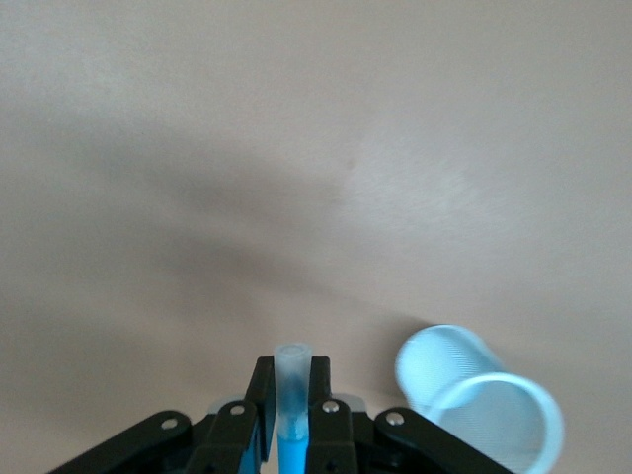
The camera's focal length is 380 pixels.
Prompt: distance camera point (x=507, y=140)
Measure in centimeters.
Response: about 32.0 centimeters

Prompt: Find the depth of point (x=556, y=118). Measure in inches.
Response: about 12.5 inches

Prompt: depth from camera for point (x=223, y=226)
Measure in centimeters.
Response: about 33.3 centimeters

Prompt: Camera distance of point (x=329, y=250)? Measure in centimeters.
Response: about 33.5 centimeters

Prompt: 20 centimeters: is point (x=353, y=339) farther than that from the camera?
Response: yes

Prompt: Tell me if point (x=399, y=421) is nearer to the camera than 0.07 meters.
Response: no

